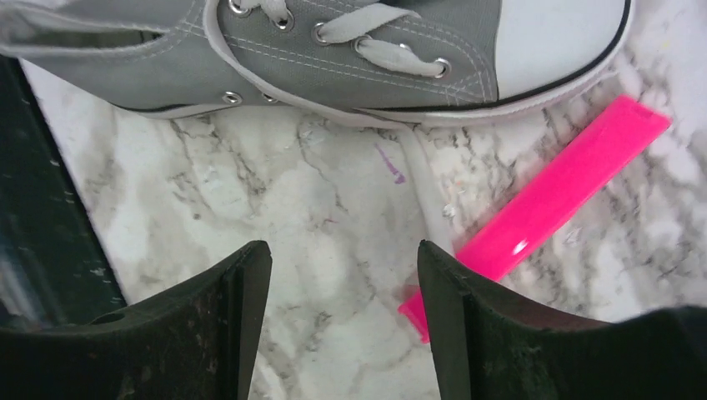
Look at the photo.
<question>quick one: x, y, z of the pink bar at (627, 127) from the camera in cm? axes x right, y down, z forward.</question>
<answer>[12.8, -3.5, 16.8]</answer>
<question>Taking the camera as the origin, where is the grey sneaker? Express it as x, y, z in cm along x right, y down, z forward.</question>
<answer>[3.0, -5.7, 14.6]</answer>
